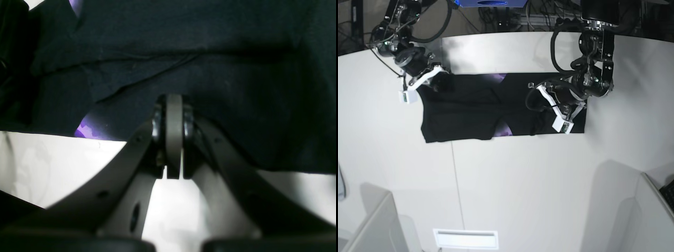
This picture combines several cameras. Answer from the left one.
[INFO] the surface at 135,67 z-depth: 17.6 cm
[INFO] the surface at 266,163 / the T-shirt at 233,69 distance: 7.2 cm
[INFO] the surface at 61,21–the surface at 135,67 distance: 15.6 cm
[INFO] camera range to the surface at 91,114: 22.0 cm
